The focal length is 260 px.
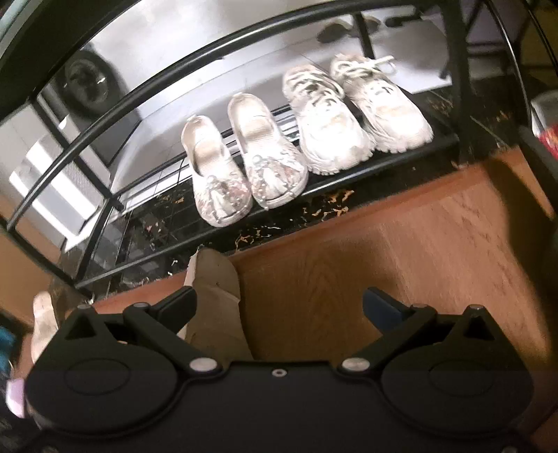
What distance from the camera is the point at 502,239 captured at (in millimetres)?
231

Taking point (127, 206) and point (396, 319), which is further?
point (127, 206)

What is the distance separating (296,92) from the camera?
35.3 cm

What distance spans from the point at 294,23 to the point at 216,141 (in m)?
0.243

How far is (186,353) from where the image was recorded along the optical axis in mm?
60

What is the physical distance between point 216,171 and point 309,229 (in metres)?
0.150

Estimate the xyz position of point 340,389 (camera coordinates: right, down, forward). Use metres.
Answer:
(0.013, 0.035, 0.048)

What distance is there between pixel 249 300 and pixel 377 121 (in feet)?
0.957

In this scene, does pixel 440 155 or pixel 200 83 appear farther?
pixel 200 83

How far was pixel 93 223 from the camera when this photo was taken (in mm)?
704

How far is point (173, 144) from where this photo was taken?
829mm

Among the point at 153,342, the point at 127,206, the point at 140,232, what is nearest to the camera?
the point at 153,342

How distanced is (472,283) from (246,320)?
0.880 ft

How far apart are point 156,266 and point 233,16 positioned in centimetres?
143.7

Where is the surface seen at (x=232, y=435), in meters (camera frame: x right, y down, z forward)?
(-0.009, 0.037, 0.036)

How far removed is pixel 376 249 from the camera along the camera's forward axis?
298 mm

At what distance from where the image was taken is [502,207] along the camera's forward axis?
0.252 meters

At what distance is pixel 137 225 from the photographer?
1.828 feet

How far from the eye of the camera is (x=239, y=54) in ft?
4.225

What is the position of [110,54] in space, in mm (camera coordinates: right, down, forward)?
(-1060, -1089, 1085)

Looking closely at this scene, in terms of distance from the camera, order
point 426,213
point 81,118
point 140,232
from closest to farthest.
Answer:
point 426,213, point 140,232, point 81,118

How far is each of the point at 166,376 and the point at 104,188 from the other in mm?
730

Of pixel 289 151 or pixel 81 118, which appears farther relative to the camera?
pixel 81 118
